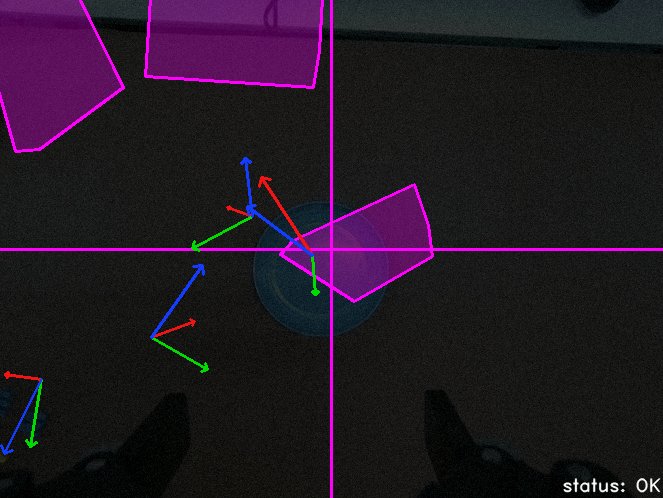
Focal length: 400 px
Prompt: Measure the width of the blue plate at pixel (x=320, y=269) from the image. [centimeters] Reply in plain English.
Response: About 19.8 cm across.

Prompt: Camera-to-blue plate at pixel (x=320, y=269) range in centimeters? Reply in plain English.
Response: Maybe 60.2 cm.

